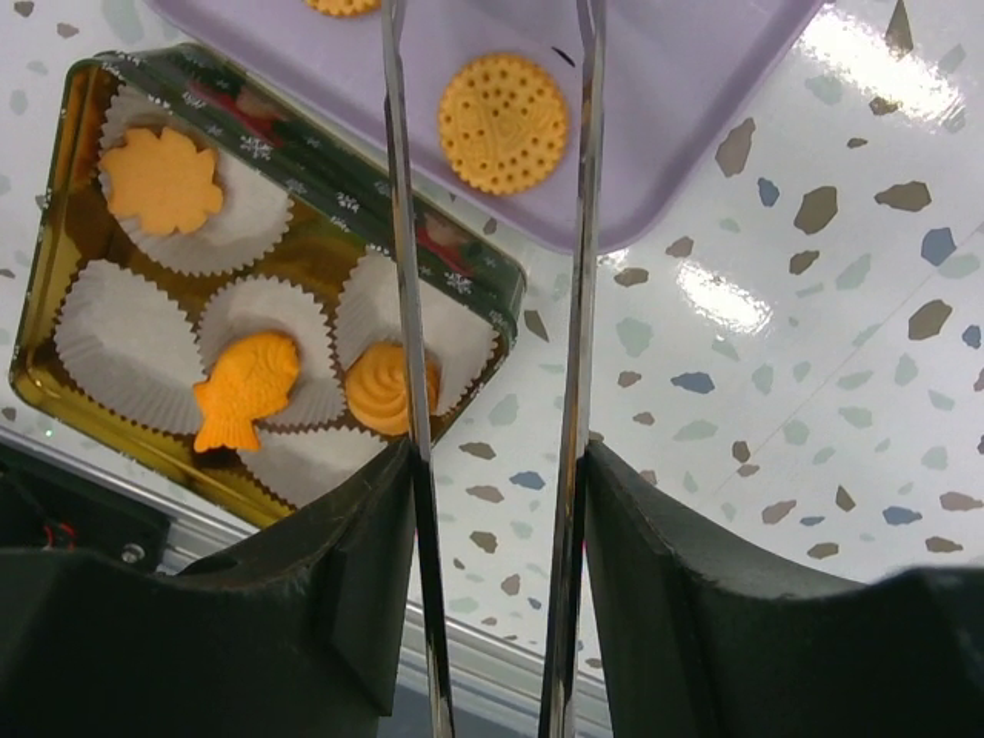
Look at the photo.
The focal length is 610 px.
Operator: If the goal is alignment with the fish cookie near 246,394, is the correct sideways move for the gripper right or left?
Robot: left
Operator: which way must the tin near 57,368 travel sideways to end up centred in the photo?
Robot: right
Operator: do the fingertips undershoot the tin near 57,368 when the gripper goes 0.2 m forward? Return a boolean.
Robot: False
